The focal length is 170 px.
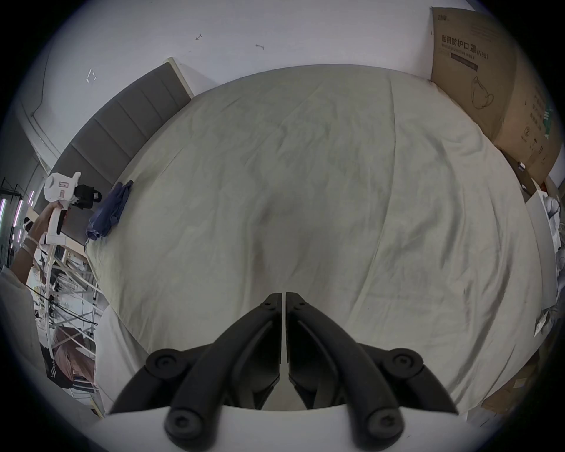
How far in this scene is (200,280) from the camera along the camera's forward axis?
18.6cm

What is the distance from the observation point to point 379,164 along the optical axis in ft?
0.675

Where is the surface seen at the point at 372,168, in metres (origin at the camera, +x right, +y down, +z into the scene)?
(0.128, -0.082, 0.205)

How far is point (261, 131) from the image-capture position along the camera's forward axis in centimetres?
30.6

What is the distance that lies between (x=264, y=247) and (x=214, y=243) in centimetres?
7.0

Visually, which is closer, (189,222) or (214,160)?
(189,222)

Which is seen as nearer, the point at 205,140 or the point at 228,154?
the point at 228,154

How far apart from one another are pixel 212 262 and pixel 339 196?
0.584 ft

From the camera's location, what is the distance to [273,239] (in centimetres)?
19.0

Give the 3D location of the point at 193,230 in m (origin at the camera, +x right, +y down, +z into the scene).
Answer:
(-0.131, 0.006, 0.225)

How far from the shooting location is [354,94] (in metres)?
0.326

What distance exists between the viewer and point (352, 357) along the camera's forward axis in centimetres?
4.6

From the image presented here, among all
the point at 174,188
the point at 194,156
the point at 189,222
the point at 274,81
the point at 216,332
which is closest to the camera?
the point at 216,332

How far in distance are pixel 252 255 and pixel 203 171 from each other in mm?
207

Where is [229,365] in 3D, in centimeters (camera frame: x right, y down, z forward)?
(-1.8, 4.9, 4.3)

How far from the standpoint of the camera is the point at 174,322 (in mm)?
167

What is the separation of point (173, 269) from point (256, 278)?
0.133 meters

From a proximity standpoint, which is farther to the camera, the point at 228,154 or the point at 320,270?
the point at 228,154

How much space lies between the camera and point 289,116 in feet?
1.031

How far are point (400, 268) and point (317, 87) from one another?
52.2 cm

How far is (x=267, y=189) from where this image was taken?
0.226 m

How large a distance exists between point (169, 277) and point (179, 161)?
0.288m

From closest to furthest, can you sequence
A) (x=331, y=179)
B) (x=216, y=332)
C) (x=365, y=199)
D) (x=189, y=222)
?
(x=216, y=332) < (x=365, y=199) < (x=331, y=179) < (x=189, y=222)
